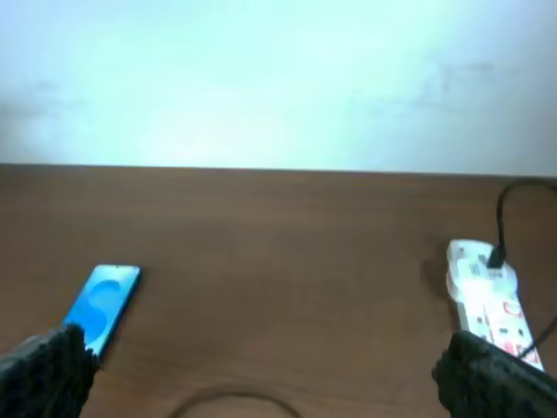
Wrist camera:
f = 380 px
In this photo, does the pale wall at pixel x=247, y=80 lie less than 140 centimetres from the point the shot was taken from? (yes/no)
yes
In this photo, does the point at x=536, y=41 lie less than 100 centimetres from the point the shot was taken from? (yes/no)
yes
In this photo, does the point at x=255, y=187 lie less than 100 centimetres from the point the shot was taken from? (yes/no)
yes
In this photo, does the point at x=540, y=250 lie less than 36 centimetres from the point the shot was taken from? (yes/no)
no
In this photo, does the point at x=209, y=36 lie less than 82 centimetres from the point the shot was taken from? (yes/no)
yes
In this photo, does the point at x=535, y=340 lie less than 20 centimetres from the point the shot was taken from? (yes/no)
no
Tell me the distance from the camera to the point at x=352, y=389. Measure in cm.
The camera is 40.1 centimetres from the point at x=352, y=389.
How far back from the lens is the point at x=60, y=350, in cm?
Somewhere near 8.2 centimetres.
